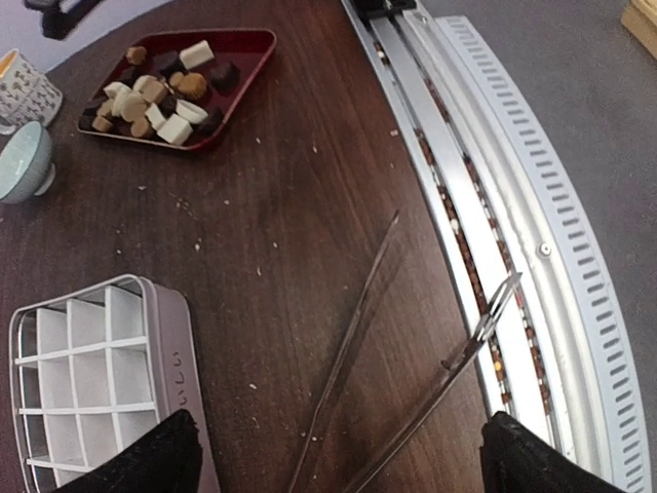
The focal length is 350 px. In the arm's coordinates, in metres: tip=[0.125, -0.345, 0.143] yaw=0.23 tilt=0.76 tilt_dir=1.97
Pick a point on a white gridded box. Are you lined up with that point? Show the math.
White gridded box: at (136, 359)
Going straight down, the gripper lands at: (372, 398)
Gap right in the picture ~ -0.166 m
Gap up in the picture ~ 0.017 m
Picture right, in the arm's axes = (cos(yaw), sin(yaw)) = (cos(0.23), sin(0.23)) = (0.974, 0.228)
Picture up, in the arm's axes = (-sin(yaw), cos(yaw)) = (-0.228, 0.974)
Move = gap right * picture right + gap up * picture up = -0.166 * (0.974, 0.228) + 0.017 * (-0.228, 0.974) = (-0.166, -0.021) m
Target = tip + move = (0.125, -0.345) + (-0.166, -0.021) = (-0.041, -0.366) m
Distance to move = sqrt((-0.166)**2 + (-0.021)**2) = 0.167 m
Lined up (within 0.02 m)? 0.167 >= 0.02, so no
